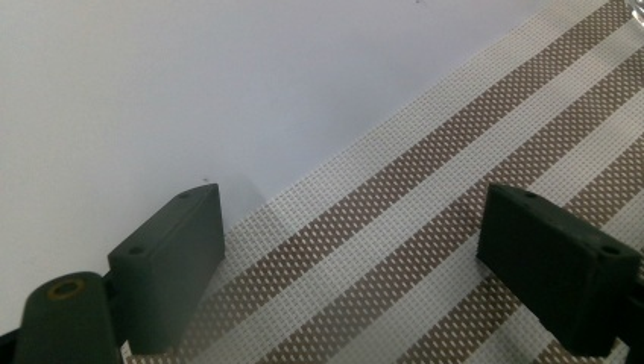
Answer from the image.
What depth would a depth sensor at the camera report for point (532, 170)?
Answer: 4.4 in
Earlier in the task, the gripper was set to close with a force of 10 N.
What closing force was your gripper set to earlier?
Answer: It was set to 10 N.
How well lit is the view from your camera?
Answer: The view is somewhat dim, with soft shadows near the gripper.
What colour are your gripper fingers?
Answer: They are a dark, blackish grey-green.
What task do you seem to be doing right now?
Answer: Unclear; moving the open gripper over the table
